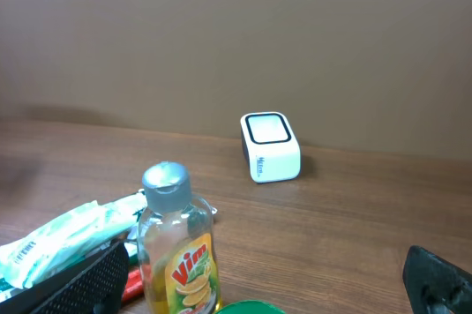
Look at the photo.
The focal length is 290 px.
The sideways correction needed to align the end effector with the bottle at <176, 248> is 2.5 inches to the left.
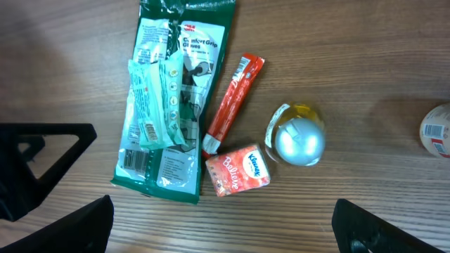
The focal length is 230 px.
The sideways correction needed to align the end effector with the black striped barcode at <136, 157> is 5.1 inches to the left.
